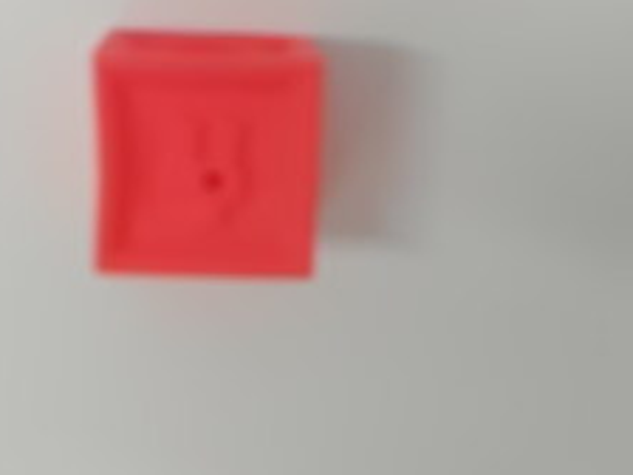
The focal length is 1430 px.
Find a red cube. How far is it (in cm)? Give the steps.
Position in the image: (210, 120)
Edge pixels: (103, 151), (318, 157)
Size in pixels = sqrt((318 - 103)**2 + (157 - 151)**2) = 215 px
Real size ~ 5.1 cm
Distance = focal length * real size / size in pixels = 1430 * 5.1 / 215 = 33.9 cm
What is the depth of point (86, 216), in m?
0.392
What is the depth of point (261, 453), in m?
0.413
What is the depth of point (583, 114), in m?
0.385
